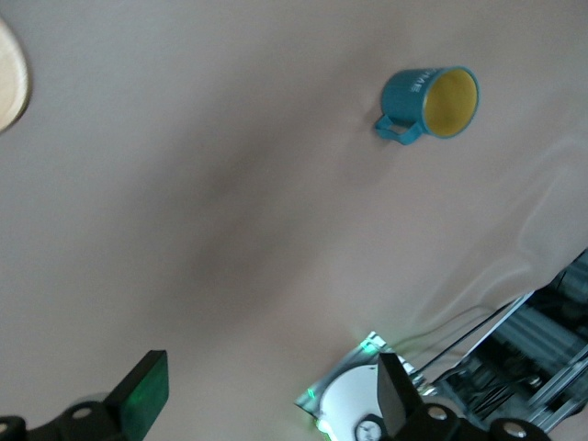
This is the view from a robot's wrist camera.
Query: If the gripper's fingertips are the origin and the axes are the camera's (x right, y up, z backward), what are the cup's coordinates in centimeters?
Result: [20.5, 22.1, -28.3]
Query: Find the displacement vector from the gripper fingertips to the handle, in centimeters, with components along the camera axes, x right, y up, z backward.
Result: [14.6, 16.8, -26.5]
